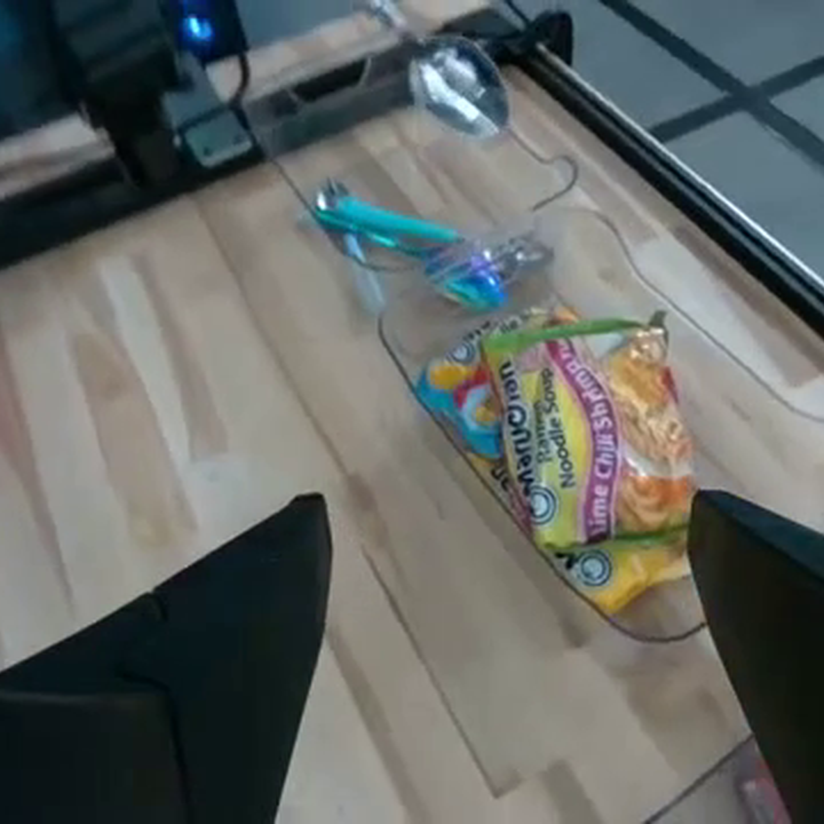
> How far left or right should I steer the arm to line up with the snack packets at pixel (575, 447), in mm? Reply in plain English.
The sideways correction needed to align the end effector with the snack packets at pixel (575, 447) is 52 millimetres right.
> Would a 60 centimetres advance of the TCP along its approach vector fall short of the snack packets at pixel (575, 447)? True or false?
False.
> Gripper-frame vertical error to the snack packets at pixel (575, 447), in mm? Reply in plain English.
The gripper's vertical error to the snack packets at pixel (575, 447), expressed in its own frame, is 107 millimetres down.
